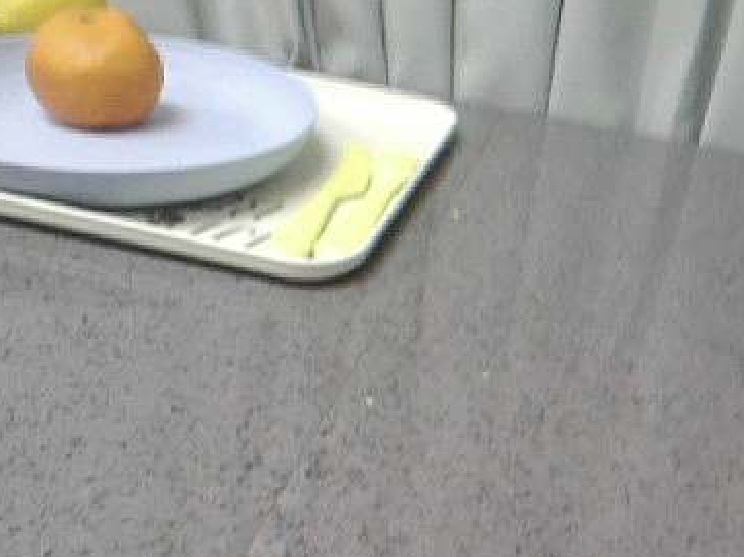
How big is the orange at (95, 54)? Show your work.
True size ≈ 6.4 cm
Opposite edges: (95, 11), (95, 128)
Size in the image = 128 - 11 = 117 px
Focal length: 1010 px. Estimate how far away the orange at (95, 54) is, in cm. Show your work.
Distance = focal length · true size / size in the image = 1010 · 6.4 / 117 = 55.2 cm
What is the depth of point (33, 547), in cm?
32.5
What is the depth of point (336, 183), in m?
0.57
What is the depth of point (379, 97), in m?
0.69
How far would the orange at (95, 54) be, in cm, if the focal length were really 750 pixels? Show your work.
Distance = focal length · true size / size in the image = 750 · 6.4 / 117 = 41.0 cm
